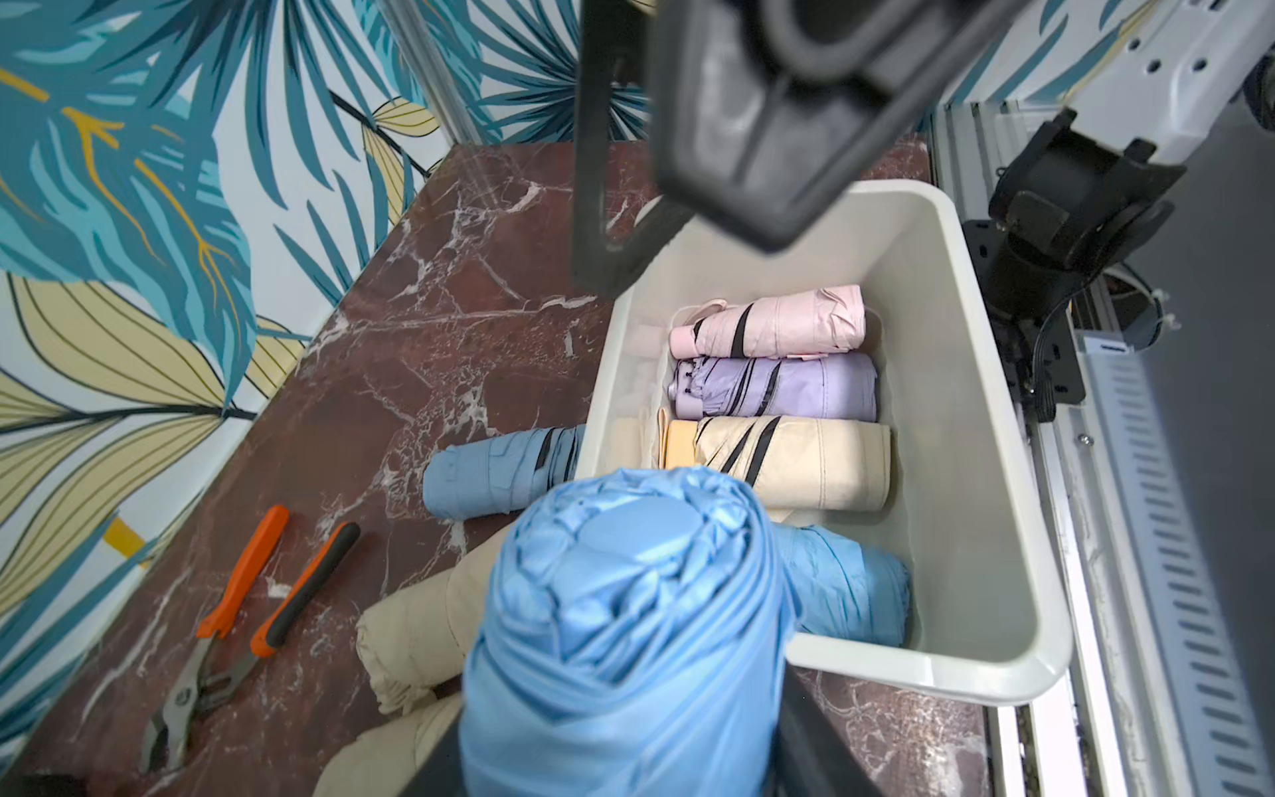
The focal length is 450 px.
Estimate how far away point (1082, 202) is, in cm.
29.0
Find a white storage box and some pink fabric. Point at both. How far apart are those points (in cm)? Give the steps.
White storage box: pixel (958, 521), depth: about 23.9 cm
Pink fabric: pixel (803, 325), depth: about 35.1 cm
Gap in the image plane: about 12.3 cm
Depth gap = 35.1 - 23.9 = 11.2 cm
Total distance = sqrt(gap in the image plane^2 + depth gap^2) = sqrt(12.3^2 + 11.2^2) = 16.6 cm
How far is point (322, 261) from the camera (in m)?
0.598
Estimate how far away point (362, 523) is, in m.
0.420
